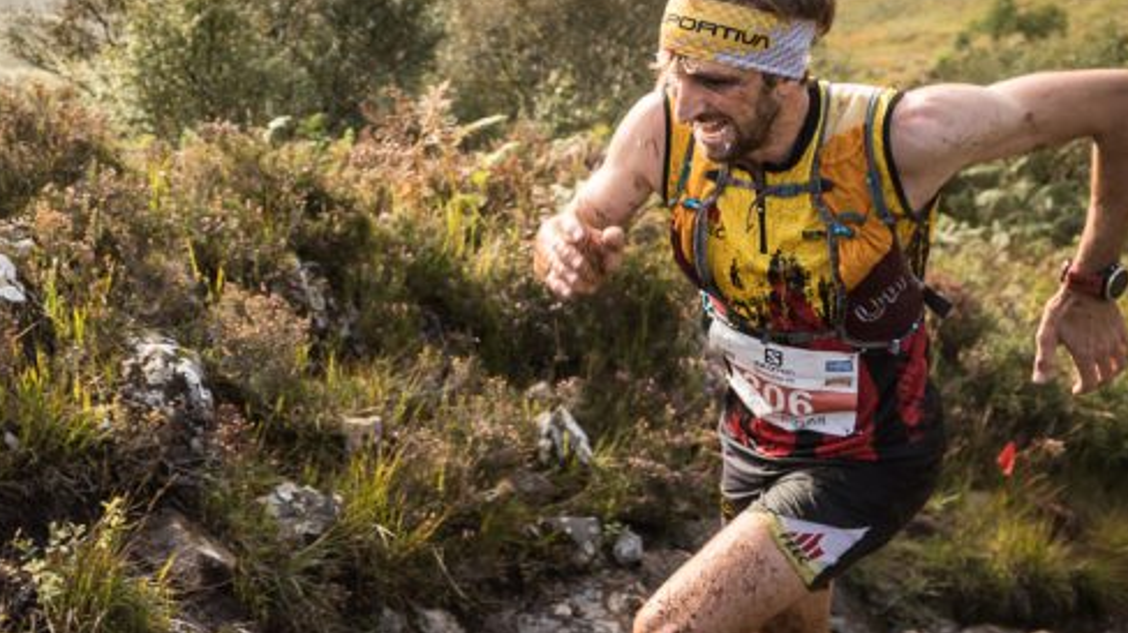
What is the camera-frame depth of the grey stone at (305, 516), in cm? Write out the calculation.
Edges: (261, 501), (340, 501)
True size parallel to the image plane ≈ 29.0 cm
Apparent size = 340 − 261 = 79 px
Focal length ≈ 1130 px
Distance from the camera = focal length × true size ÷ apparent size = 1130 × 29.0 ÷ 79 = 414.8 cm
